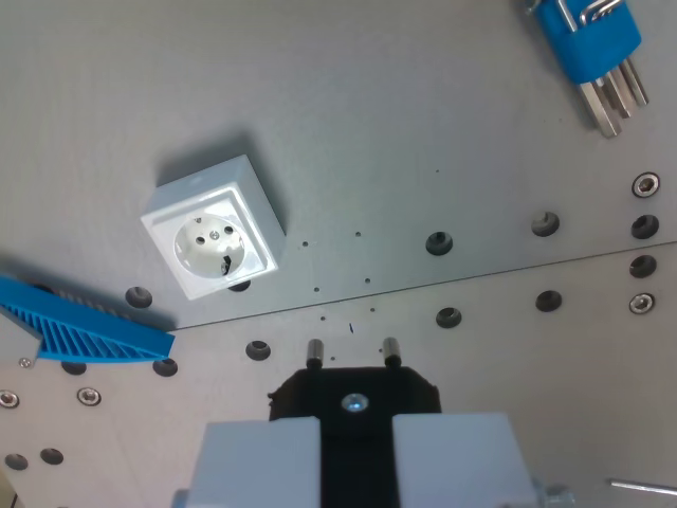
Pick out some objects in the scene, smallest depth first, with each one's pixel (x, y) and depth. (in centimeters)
blue hex key set: [593, 43]; 34.8 cm
blue plastic part: [587, 54]; 35.2 cm
thin metal rod: [634, 82]; 36.8 cm
thin metal rod: [621, 95]; 37.1 cm
thin metal rod: [595, 97]; 37.1 cm
white power socket: [216, 228]; 38.6 cm
blue plastic part: [71, 331]; 42.5 cm
thin metal rod: [665, 490]; 54.6 cm

